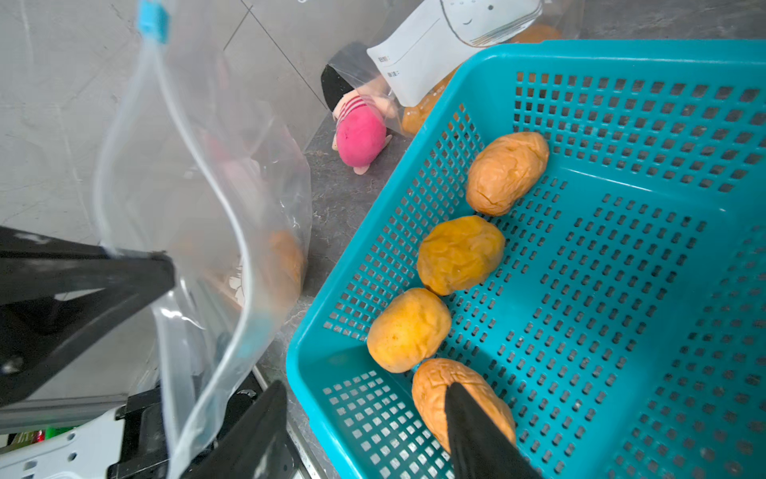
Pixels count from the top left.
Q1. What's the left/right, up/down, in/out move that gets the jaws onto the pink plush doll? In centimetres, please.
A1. 1.6 centimeters left, 4.0 centimeters up, 33.9 centimeters forward

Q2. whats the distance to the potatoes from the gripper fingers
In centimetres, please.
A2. ~18.0 centimeters

